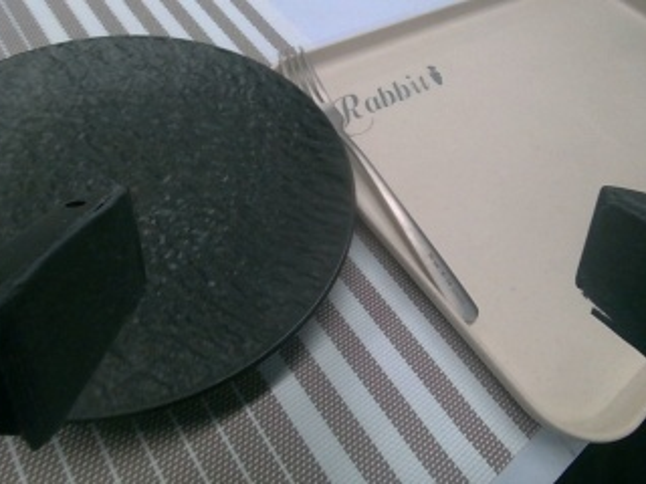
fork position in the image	column 400, row 216
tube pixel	Not found
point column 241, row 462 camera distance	7 in
